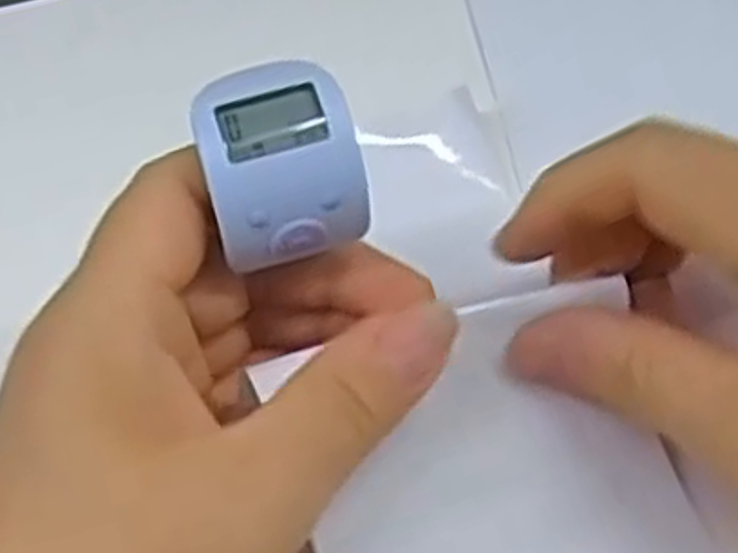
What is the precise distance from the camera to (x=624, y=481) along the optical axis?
0.274 meters

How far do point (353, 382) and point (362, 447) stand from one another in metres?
0.012

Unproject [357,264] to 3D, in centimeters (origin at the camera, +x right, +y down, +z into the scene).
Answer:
(-0.3, -0.3, 26.6)

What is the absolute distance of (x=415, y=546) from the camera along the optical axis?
0.263m

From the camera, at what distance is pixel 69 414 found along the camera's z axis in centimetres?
21.4

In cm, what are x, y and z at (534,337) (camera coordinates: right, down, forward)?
(3.6, 1.3, 26.8)

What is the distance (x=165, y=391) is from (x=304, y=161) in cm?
5.3

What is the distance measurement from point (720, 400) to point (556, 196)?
52 mm

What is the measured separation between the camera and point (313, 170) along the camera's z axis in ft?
0.780

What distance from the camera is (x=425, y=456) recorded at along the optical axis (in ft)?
0.874

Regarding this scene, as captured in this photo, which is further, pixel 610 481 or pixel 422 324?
pixel 610 481

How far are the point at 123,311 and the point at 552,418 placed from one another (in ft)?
0.335

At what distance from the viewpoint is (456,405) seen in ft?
0.883

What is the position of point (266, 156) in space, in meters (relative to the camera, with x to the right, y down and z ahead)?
(-0.020, -0.024, 0.236)

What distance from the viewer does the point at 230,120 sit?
239 mm

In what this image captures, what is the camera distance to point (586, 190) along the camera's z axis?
0.819ft

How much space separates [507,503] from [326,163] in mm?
88

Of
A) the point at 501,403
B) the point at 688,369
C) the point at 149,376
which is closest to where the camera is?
the point at 149,376

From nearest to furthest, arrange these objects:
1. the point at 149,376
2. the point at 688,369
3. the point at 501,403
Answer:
the point at 149,376 → the point at 688,369 → the point at 501,403

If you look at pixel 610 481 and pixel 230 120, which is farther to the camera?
pixel 610 481

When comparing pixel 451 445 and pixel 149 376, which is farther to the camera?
pixel 451 445

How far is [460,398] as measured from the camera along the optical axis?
0.885ft

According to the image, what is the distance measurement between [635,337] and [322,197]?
7.2 centimetres
